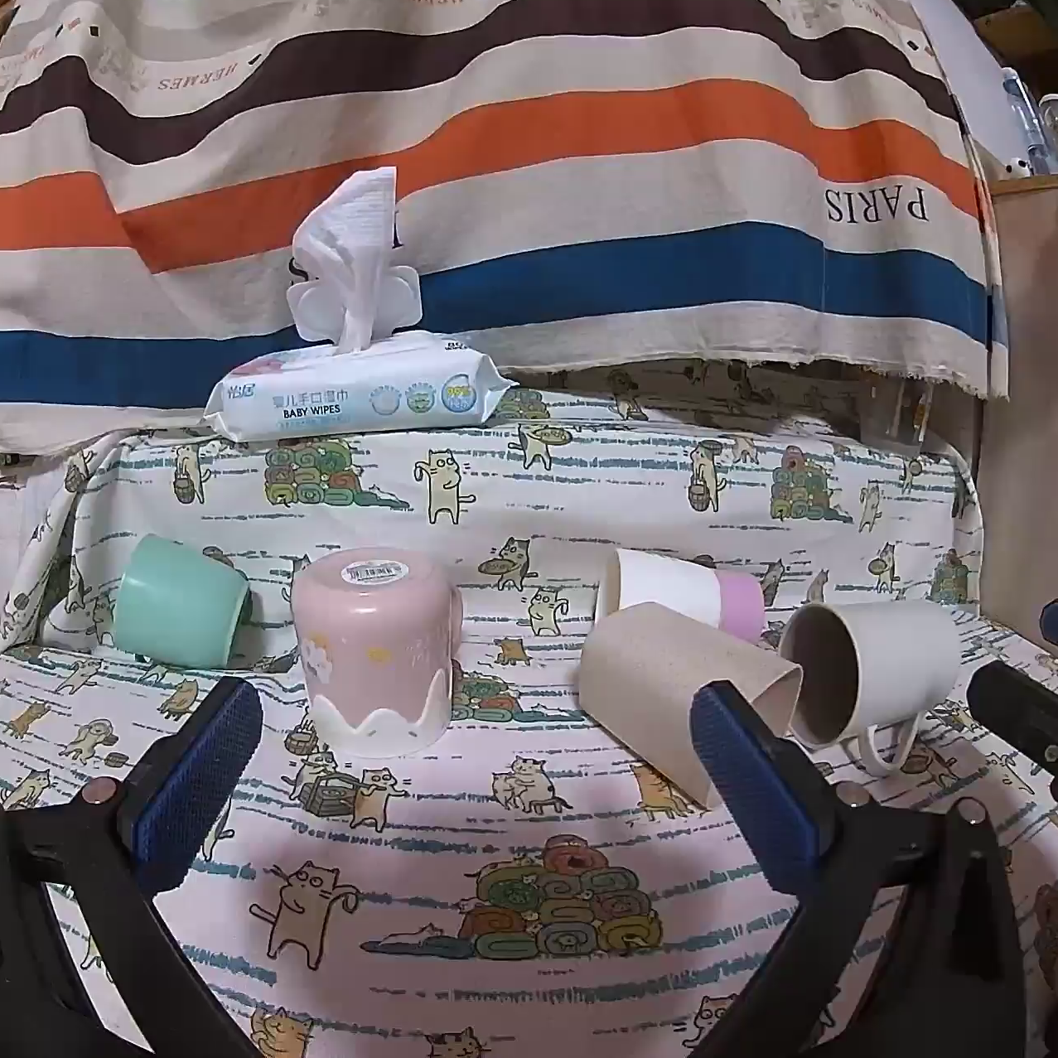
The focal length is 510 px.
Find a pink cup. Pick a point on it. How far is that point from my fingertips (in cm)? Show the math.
Where the fingertips would meet: pixel (471, 667), depth: about 13.1 cm
Pink cup: pixel (375, 615), depth: about 22.7 cm
Forward = object depth - fingertip depth = 22.7 - 13.1 = 9.6 cm
Right of the fingertips: about -4.3 cm
Down from the fingertips: about 0.2 cm
Total distance = sqrt(forward^2 + right^2 + down^2) = sqrt(9.6^2 + (-4.3)^2 + 0.2^2) = 10.5 cm
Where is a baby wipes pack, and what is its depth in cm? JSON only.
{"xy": [417, 379], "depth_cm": 32.9}
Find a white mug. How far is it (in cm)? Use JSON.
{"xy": [877, 663], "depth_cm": 19.2}
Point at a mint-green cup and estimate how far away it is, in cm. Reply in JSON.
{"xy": [177, 603], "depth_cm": 30.5}
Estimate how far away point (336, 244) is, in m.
0.303
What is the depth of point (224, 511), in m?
0.357
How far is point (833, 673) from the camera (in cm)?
25.3
